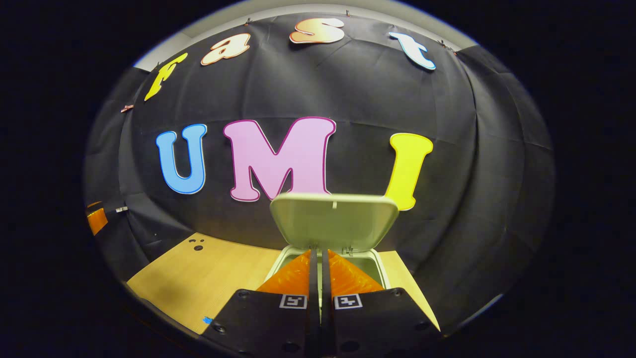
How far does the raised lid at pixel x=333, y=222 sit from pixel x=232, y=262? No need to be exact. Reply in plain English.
Pixel x=232, y=262 and the raised lid at pixel x=333, y=222 sit about 24in from each other.

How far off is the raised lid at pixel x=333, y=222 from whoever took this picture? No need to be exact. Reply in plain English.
Along the camera's viewing axis, the raised lid at pixel x=333, y=222 is 9in out.

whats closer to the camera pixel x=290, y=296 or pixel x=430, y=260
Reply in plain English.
Looking at pixel x=290, y=296 and pixel x=430, y=260, the camera sits closer to pixel x=290, y=296.

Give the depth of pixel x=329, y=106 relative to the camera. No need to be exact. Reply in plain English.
The distance between the lens and pixel x=329, y=106 is 16in.

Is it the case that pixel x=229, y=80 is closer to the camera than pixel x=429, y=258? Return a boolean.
true

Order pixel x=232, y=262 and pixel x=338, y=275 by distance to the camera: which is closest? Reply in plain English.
Between pixel x=232, y=262 and pixel x=338, y=275, the one that comes first in depth is pixel x=338, y=275.

